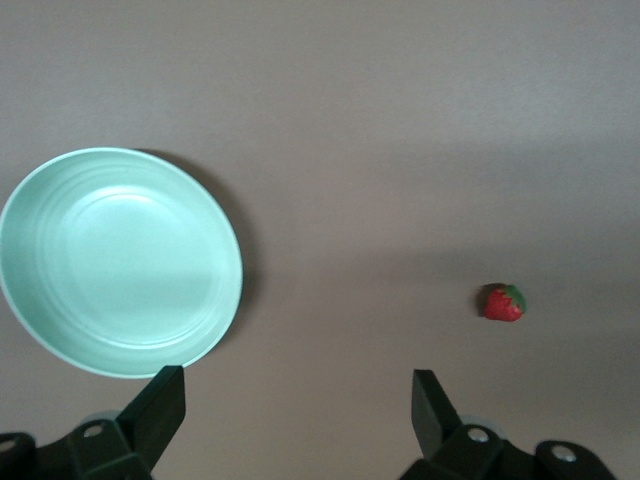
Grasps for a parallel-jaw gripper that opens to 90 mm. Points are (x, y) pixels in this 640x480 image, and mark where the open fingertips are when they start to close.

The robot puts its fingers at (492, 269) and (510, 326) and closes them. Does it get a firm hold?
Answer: Yes

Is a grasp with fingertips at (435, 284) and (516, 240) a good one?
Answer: No

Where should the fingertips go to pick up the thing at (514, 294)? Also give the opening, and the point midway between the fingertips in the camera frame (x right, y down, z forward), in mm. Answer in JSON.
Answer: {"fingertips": [[477, 325], [522, 278]], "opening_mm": 58, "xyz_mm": [160, 52, 350]}

